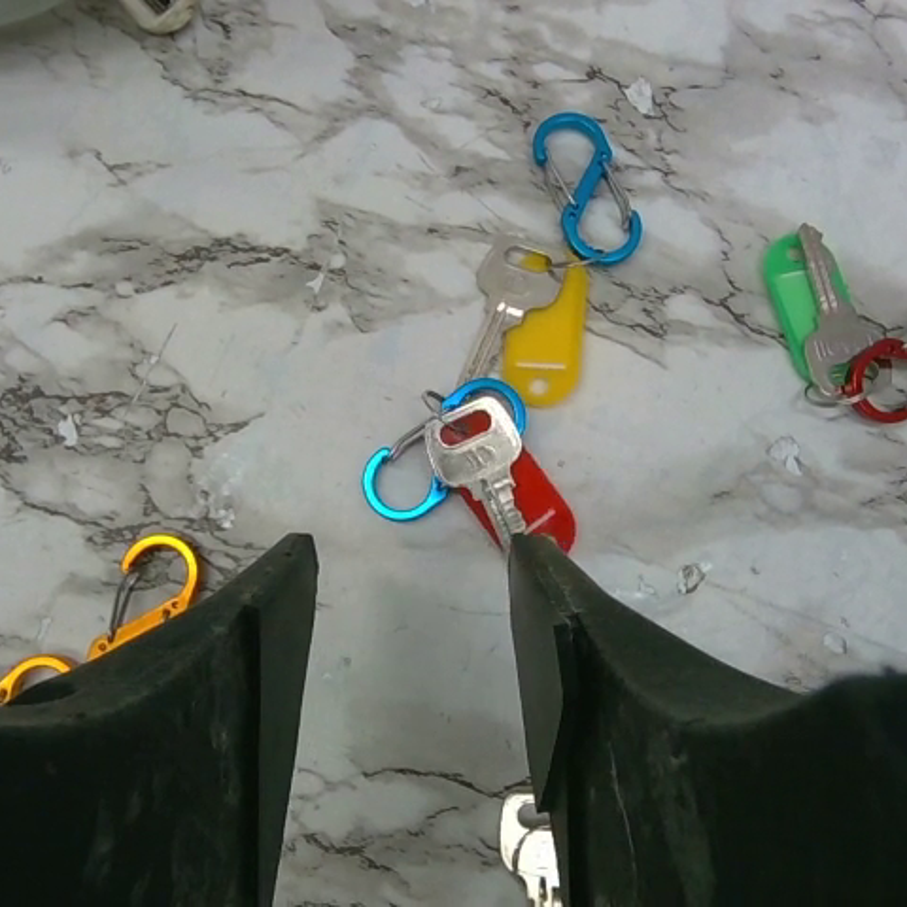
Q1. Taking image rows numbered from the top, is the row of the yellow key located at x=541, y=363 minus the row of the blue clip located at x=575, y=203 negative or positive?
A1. Positive

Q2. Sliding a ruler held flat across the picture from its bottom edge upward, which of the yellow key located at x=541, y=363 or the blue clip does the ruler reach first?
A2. The yellow key

